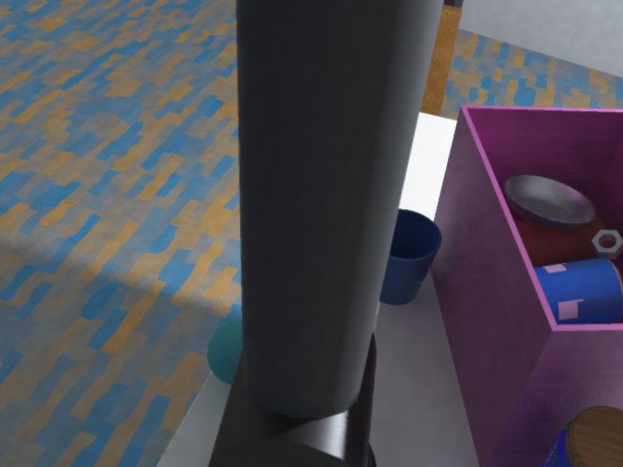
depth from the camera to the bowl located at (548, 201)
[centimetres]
About 67.1 cm.
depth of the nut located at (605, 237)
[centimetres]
About 60.1 cm.
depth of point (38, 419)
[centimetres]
About 149.8 cm.
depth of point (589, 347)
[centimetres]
About 43.8 cm.
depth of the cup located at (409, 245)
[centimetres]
About 73.6 cm.
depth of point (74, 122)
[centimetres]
About 240.8 cm.
